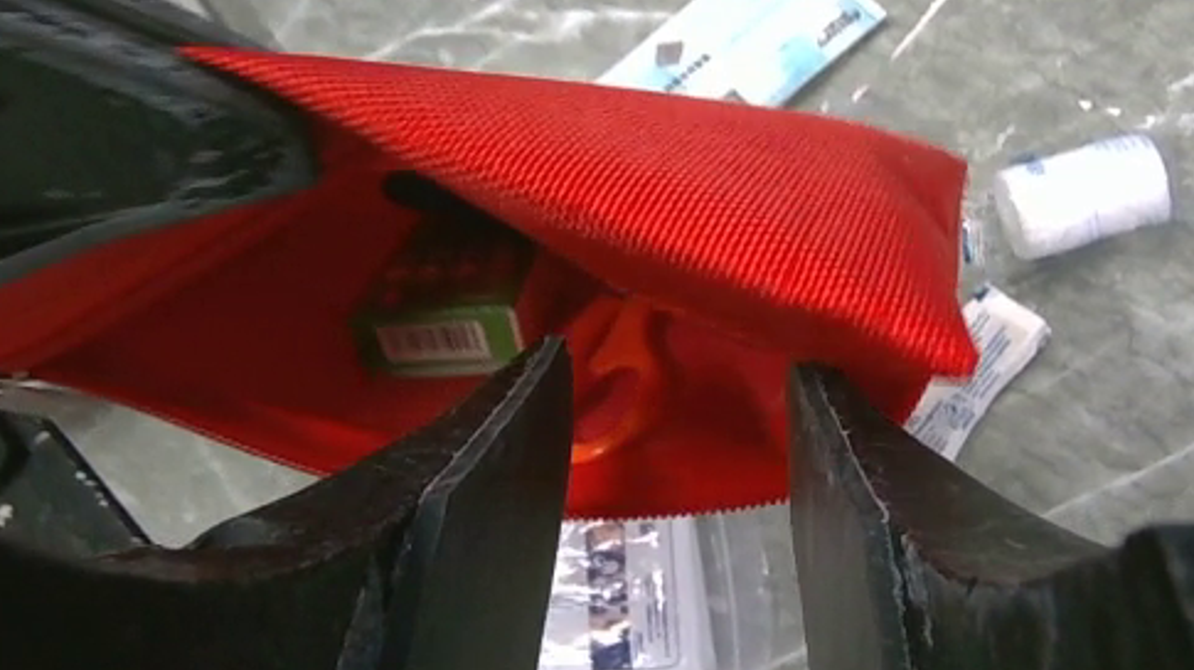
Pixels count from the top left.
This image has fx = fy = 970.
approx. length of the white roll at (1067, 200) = 55 mm
